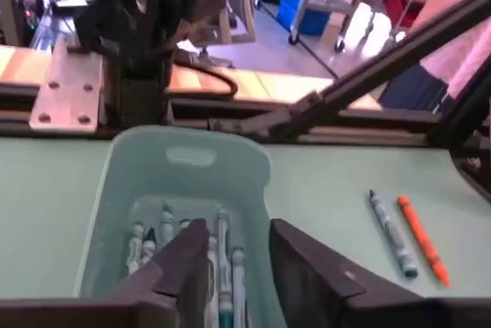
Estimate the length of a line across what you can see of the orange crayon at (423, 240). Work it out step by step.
Physical size: about 8.4 cm
Opposite edges: (400, 197), (448, 286)
Apparent size = sqrt((448 - 400)^2 + (286 - 197)^2) = 101 px
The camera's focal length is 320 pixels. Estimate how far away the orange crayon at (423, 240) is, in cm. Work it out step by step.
Depth = focal length * physical size / apparent size = 320 * 8.4 / 101 = 26.6 cm
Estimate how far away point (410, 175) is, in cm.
33.1
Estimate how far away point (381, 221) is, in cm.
26.3
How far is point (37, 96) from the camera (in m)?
0.242
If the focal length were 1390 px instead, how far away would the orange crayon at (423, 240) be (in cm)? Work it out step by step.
Depth = focal length * physical size / apparent size = 1390 * 8.4 / 101 = 115.6 cm
